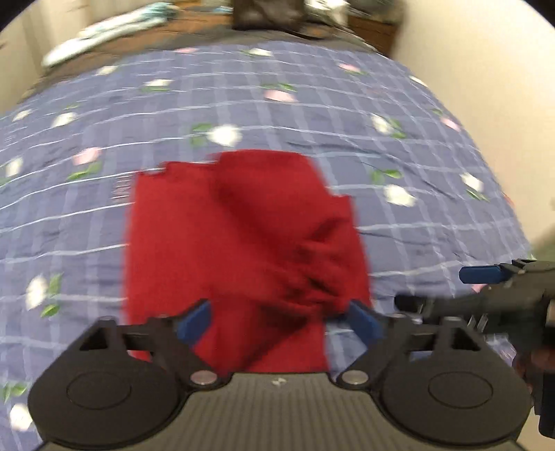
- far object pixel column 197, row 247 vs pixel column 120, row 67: pixel column 120, row 67
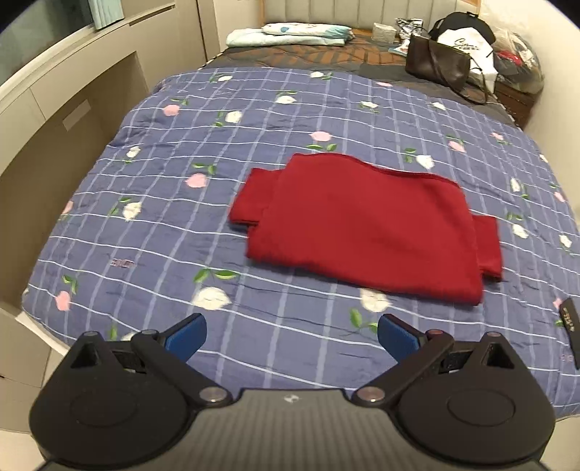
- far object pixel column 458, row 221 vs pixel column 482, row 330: pixel column 458, row 221
